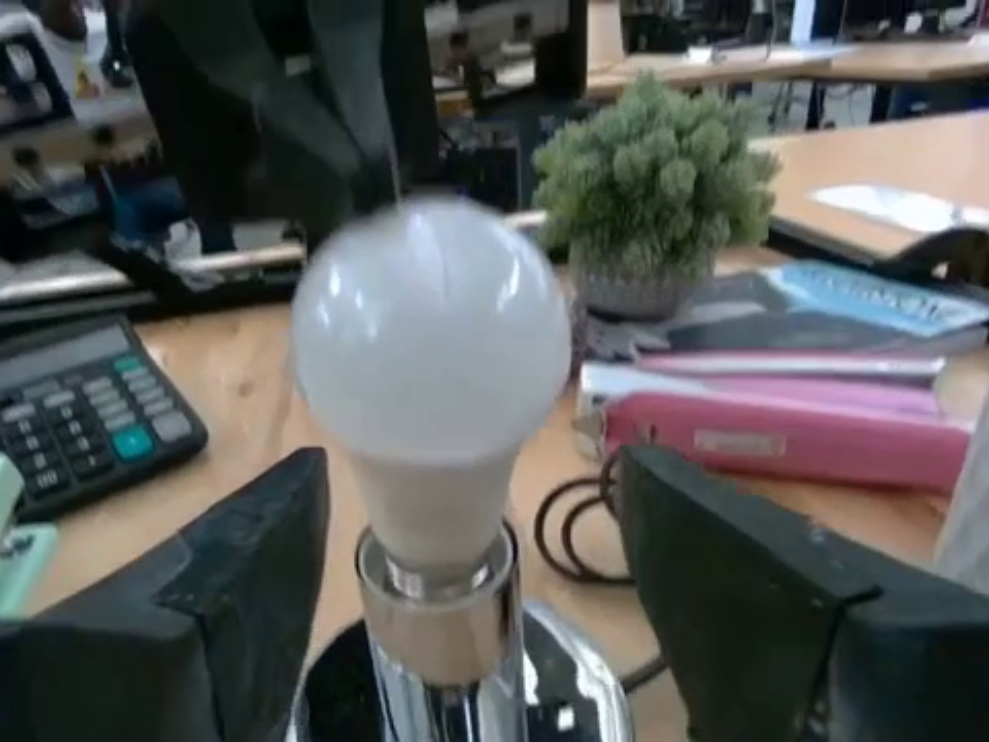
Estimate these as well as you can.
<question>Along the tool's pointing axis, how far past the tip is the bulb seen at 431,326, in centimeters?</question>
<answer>1.5</answer>
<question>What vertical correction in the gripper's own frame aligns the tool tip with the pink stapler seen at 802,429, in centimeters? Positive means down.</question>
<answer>6.9</answer>
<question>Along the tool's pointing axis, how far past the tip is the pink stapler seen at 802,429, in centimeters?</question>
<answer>16.0</answer>
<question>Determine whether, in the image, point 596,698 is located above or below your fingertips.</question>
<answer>below</answer>
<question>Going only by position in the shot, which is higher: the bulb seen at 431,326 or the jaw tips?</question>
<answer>the bulb seen at 431,326</answer>
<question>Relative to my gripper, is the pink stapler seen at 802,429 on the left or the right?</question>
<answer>right</answer>
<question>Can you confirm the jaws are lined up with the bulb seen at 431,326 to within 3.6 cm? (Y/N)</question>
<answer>Y</answer>
